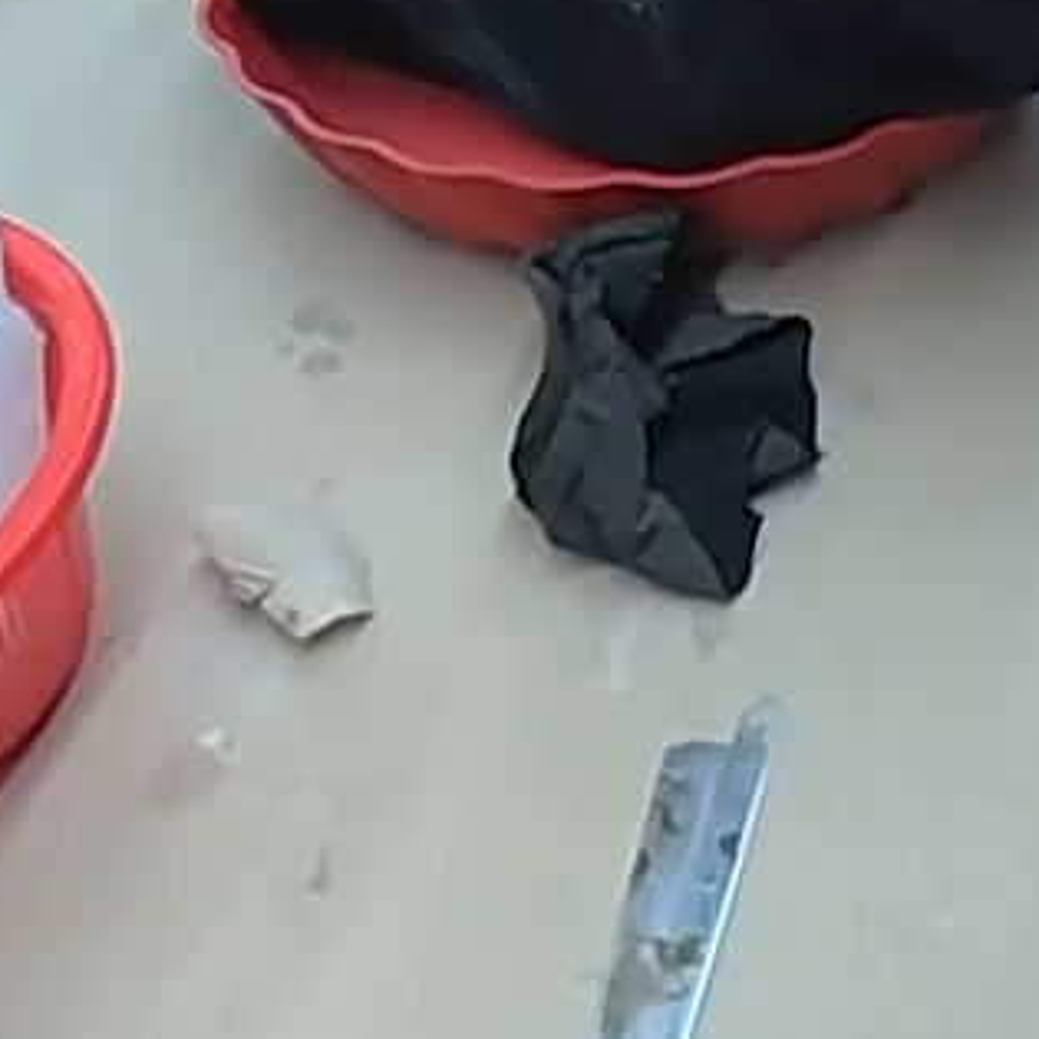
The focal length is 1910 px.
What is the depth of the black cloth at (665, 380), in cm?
43.4
